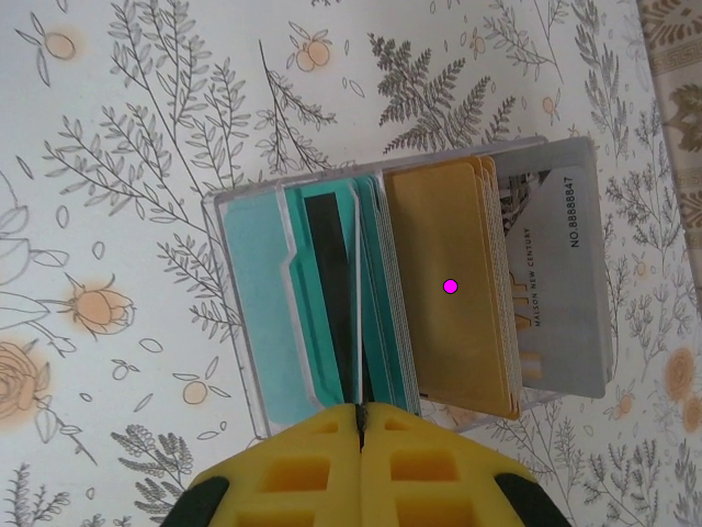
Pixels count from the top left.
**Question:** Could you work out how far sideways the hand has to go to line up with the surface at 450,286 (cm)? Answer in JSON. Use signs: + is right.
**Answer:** {"right_cm": 3.4}

